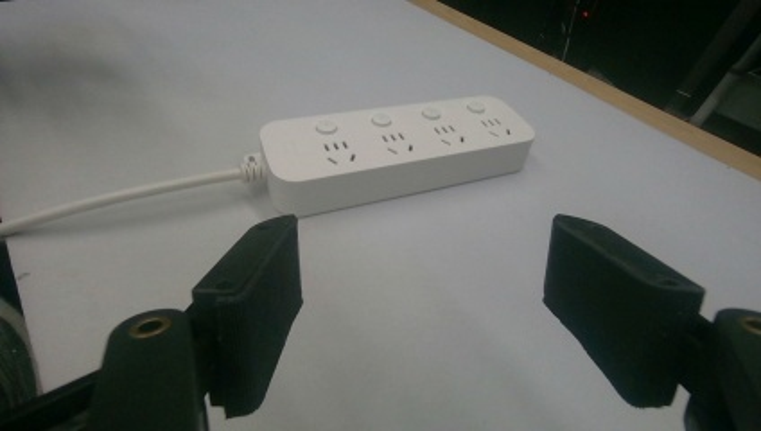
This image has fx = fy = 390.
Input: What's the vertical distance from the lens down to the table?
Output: 19.0 centimetres
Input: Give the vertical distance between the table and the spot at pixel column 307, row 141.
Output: 3.2 centimetres
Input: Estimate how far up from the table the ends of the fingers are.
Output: 10.6 centimetres
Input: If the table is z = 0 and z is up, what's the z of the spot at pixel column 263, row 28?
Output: 0.0 centimetres
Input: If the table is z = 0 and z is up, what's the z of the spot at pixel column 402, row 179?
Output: 1.7 centimetres
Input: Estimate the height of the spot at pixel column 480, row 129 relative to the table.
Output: 3.3 centimetres
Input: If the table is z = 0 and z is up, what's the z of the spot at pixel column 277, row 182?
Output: 2.7 centimetres
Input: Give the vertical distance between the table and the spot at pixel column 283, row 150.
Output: 3.2 centimetres
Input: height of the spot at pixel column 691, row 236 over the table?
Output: 0.0 centimetres
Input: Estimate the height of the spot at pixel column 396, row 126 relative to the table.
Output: 3.2 centimetres
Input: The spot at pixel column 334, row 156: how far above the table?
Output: 3.2 centimetres
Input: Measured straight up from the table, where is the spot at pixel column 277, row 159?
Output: 3.2 centimetres
